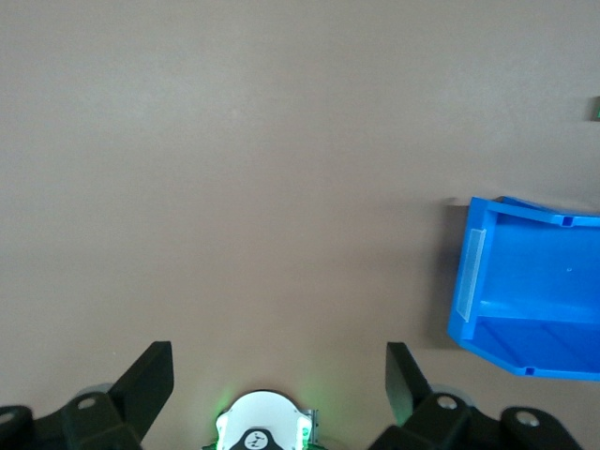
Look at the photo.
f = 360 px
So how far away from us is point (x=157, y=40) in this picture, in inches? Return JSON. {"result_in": 21.6}
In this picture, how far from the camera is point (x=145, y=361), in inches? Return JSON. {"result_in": 5.1}
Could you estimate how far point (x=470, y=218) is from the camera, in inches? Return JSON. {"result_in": 22.6}
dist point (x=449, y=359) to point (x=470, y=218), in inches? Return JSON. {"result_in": 10.4}
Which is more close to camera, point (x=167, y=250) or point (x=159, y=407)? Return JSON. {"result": "point (x=159, y=407)"}
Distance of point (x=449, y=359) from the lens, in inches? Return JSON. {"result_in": 25.7}
